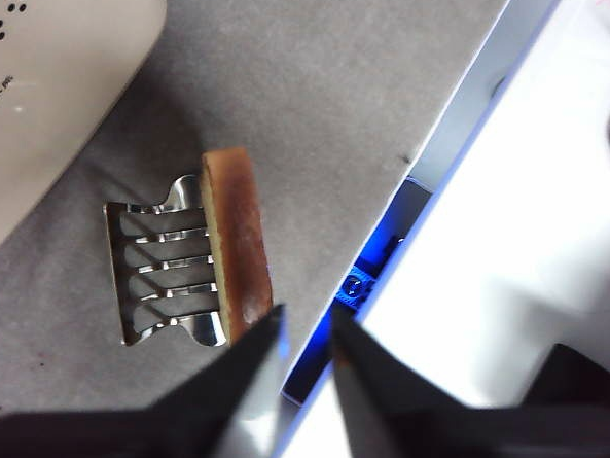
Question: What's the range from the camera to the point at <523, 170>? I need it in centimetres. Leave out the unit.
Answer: 34.4

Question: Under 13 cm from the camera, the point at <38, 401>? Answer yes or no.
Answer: No

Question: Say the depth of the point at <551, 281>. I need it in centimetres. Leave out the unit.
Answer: 34.3

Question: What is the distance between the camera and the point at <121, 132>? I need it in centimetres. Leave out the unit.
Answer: 31.7

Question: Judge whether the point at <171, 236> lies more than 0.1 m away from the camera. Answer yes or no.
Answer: Yes

